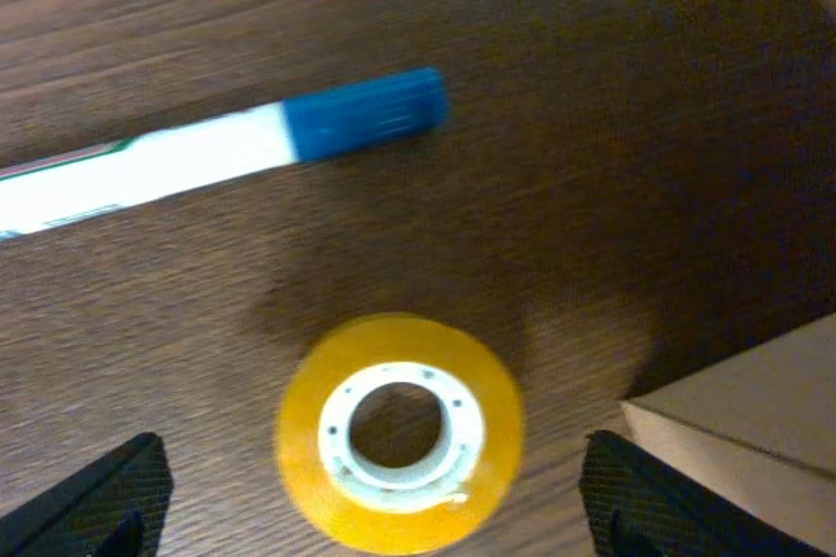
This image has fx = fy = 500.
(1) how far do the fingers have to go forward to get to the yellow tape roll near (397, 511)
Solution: Around 0.008 meters
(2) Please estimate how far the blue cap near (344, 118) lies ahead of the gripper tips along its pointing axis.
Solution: Around 0.056 meters
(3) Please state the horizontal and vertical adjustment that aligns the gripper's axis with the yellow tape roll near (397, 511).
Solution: 0.004 meters to the right, 0.025 meters down
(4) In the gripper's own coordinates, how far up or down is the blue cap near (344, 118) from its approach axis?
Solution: 0.054 meters up
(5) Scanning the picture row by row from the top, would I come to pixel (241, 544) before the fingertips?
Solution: No
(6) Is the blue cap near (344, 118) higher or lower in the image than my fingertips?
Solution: Higher
